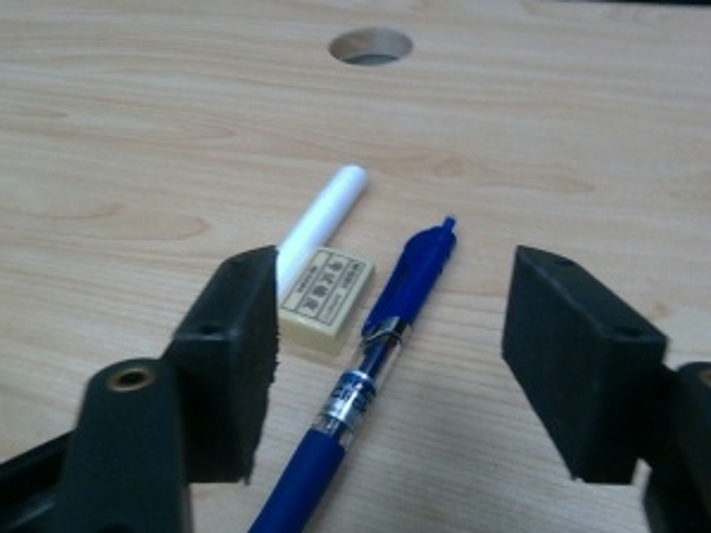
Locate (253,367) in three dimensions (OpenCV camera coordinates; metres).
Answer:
(-0.016, 0.016, 0.080)

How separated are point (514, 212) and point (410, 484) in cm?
11.4

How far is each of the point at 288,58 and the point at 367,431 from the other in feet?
0.758

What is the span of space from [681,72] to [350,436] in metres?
0.258

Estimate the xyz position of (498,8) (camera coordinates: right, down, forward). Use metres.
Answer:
(0.092, -0.166, 0.333)

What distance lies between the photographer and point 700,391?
0.065 metres

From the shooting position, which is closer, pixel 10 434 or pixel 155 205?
pixel 10 434

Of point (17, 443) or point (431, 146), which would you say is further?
point (431, 146)

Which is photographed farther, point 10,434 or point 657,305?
point 657,305

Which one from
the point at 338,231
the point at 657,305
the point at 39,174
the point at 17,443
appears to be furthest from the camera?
the point at 39,174

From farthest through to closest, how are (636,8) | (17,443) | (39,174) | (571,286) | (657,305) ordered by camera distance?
(636,8), (39,174), (657,305), (17,443), (571,286)

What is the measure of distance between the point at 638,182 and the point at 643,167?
0.035 feet

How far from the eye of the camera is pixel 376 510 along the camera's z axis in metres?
0.131

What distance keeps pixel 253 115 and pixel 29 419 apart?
170 mm

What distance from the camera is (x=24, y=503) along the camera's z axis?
0.062m

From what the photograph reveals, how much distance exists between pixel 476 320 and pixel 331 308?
48 mm

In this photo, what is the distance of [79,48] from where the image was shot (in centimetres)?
32.3

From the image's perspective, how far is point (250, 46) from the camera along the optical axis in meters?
0.313

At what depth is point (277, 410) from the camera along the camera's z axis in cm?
15.1

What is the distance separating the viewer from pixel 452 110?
253 mm

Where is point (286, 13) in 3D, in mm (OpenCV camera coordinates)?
(-46, -170, 345)

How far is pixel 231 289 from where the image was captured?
8.4cm

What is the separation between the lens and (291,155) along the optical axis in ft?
0.769
